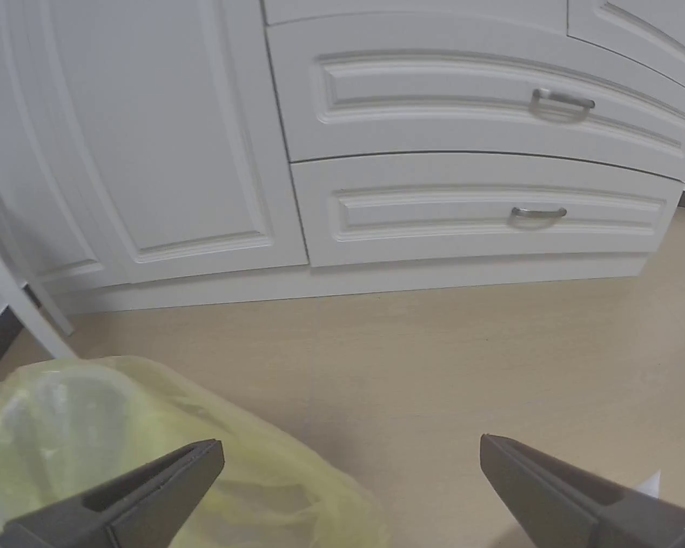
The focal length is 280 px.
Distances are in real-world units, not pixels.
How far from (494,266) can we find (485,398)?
0.260m

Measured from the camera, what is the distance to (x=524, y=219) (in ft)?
1.393

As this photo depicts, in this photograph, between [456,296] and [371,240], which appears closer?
[371,240]

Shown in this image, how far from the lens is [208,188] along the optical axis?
0.407 meters

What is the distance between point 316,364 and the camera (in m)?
0.424

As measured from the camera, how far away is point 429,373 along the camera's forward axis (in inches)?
15.23

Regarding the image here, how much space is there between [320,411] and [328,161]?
0.347 m

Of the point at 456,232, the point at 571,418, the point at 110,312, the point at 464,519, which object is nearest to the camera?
the point at 464,519

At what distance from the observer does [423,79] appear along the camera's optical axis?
313 millimetres

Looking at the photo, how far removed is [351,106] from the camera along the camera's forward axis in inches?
13.31

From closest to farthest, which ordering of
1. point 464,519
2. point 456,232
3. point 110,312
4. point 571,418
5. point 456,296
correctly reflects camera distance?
point 464,519 → point 571,418 → point 456,232 → point 456,296 → point 110,312

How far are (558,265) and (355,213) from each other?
42.9 centimetres

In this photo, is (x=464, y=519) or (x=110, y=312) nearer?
(x=464, y=519)

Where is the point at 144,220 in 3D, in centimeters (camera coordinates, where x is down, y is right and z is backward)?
(-10.1, -35.0, -43.4)

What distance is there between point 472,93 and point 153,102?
1.427ft

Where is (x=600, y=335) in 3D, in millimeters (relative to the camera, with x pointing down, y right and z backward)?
(101, 476, -392)

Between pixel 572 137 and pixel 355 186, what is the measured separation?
349mm

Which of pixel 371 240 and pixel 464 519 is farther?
pixel 371 240

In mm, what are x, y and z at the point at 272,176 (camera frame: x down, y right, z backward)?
(-144, -103, -399)

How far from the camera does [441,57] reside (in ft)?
0.964

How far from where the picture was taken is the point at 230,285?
536mm

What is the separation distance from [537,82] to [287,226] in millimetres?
428

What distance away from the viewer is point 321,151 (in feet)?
1.232
